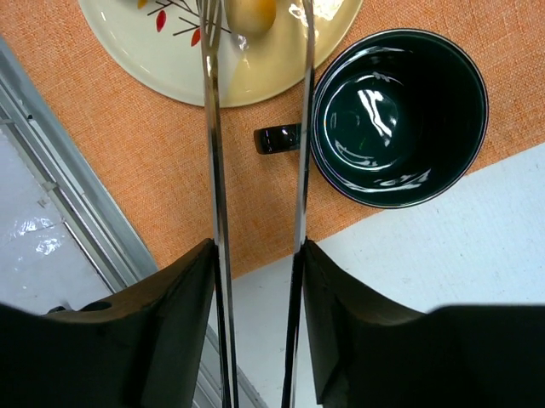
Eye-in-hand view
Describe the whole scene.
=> Two dark gripper fingers reach in from the bottom, with thin metallic strips running up the middle of the view. Beyond them, a shiny dark green mug and a plate with a yellowish rounded object on it rest on an orange cloth. The cloth lies on a white surface, with a grey metallic edge on the left.
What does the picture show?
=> A gripper is held over a table with a mug and a patterned plate on a cloth.
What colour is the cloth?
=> The cloth is orange.
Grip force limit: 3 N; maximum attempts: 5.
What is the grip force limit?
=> The grip force limit is 3 N.
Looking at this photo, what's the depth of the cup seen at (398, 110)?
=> around 0.233 meters
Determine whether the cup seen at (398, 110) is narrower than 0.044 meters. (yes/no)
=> no
